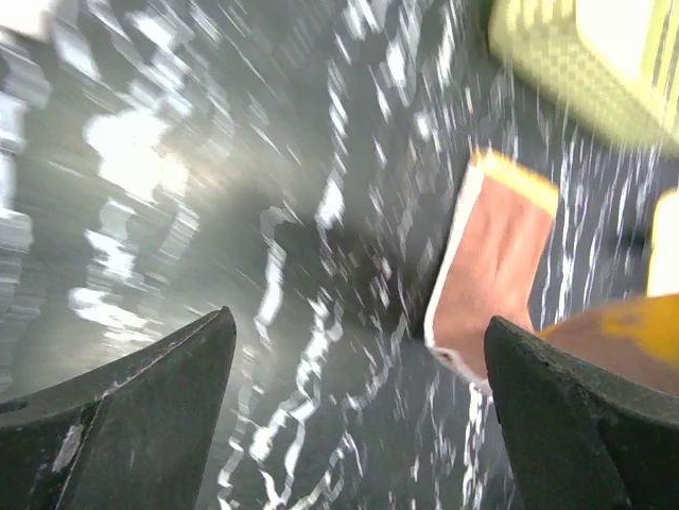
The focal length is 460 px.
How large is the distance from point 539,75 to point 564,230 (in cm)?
16.9

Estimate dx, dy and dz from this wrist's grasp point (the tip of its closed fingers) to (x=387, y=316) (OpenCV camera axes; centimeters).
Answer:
(3.1, 2.6, 19.7)

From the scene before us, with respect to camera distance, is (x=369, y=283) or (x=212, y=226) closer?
(x=212, y=226)

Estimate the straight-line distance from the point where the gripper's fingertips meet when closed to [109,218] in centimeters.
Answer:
14.9

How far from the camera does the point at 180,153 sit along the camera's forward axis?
9.69 inches

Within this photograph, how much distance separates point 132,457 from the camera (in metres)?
0.086

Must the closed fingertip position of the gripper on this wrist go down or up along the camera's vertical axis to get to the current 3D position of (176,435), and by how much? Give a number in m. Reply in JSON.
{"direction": "down", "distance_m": 0.021}

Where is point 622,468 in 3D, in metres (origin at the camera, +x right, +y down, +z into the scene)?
(0.041, 0.031, 0.064)

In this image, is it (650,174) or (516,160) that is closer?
(516,160)

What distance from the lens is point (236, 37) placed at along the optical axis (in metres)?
0.254

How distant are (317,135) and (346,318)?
126mm

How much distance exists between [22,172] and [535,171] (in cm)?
39.6

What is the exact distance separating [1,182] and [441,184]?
0.908 ft

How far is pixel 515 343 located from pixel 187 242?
19.2 centimetres

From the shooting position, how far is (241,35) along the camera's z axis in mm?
255

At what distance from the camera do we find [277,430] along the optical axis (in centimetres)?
30.4

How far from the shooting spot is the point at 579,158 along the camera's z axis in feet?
1.550

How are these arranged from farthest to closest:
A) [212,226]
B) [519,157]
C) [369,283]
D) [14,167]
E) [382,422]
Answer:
[519,157] → [382,422] → [369,283] → [212,226] → [14,167]

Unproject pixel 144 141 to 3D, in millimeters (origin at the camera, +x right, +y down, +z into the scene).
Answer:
(-98, -57, 235)

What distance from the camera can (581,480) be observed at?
3.02 inches

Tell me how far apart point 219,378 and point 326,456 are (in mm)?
226

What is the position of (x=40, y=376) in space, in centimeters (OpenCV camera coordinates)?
(-14.2, 5.8, 22.4)

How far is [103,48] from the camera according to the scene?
0.720 ft

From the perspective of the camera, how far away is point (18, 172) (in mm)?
208

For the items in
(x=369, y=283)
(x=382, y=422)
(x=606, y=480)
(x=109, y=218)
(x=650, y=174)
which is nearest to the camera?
(x=606, y=480)

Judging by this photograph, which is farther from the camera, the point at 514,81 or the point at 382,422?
the point at 514,81

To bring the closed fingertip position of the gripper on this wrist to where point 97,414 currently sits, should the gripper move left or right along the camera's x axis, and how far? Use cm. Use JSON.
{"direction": "left", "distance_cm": 4.5}
